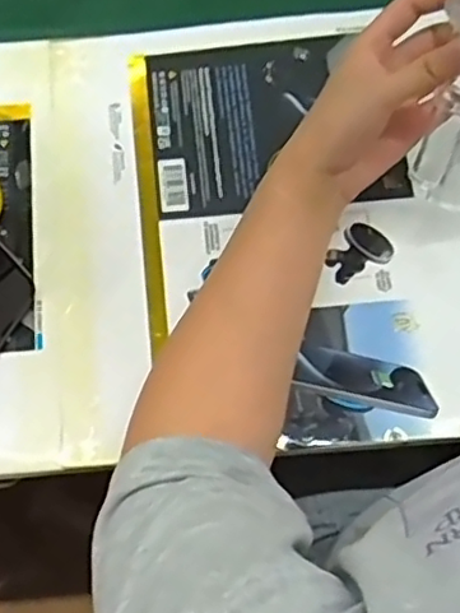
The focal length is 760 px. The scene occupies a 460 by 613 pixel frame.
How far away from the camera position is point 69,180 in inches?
22.12

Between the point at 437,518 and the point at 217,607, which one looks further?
the point at 437,518

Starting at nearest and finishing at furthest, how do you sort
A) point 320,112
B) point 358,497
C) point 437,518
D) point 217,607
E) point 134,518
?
1. point 217,607
2. point 437,518
3. point 134,518
4. point 320,112
5. point 358,497

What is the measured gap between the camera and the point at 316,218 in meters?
0.474

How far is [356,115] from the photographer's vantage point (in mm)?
448

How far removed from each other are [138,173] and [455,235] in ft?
0.752

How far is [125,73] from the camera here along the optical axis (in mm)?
592

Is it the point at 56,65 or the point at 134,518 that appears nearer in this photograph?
the point at 134,518

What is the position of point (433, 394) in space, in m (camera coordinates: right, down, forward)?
(0.135, 0.059, 0.505)

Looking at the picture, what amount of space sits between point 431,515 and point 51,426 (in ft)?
0.848

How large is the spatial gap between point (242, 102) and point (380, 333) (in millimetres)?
204

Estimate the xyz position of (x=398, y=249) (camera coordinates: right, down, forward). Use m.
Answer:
(0.116, -0.039, 0.536)

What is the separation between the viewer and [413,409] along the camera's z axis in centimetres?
49.7

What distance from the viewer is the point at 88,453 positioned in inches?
18.74

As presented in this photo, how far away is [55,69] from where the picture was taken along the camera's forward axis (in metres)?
0.593

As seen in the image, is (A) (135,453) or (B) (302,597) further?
(A) (135,453)

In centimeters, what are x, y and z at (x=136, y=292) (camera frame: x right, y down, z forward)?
(-6.5, -0.9, 52.4)

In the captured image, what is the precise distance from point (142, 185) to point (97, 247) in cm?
5.8

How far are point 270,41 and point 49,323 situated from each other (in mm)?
275

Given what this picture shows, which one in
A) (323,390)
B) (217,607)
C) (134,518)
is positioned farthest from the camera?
(323,390)

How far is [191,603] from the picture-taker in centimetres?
27.2

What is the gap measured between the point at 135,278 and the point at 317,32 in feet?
0.784

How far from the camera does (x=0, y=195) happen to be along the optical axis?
1.770 feet
